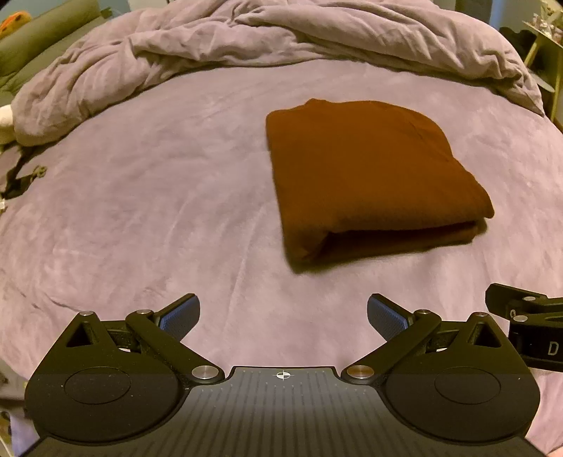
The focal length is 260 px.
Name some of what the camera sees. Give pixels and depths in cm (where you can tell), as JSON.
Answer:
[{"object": "rust-brown garment", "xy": [369, 172], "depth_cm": 25.4}, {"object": "green cushion", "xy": [38, 38]}, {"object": "crumpled mauve duvet", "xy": [281, 38], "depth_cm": 51.8}, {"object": "mauve bed sheet", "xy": [158, 196], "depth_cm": 35.0}]

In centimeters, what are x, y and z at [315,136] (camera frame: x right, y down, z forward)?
(4.1, -12.0, 31.2)

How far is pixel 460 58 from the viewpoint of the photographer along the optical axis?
1.321ft

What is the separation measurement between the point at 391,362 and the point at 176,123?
0.526 metres

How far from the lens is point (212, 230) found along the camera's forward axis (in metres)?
0.306

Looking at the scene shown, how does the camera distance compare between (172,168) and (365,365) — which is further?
(172,168)

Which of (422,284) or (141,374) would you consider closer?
(141,374)

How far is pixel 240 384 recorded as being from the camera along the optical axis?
5.8 centimetres

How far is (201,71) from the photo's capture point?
598 millimetres

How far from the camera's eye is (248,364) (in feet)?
0.709

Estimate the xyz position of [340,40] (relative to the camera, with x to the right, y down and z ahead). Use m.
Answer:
(0.138, -0.456, 0.494)

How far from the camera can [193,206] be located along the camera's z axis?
13.01 inches

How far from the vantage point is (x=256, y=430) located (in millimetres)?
43

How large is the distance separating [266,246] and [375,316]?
0.173 metres

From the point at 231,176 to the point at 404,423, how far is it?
34.7 centimetres

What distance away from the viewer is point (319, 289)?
249 millimetres

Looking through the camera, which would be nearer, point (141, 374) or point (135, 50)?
point (141, 374)

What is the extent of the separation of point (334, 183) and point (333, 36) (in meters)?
0.484
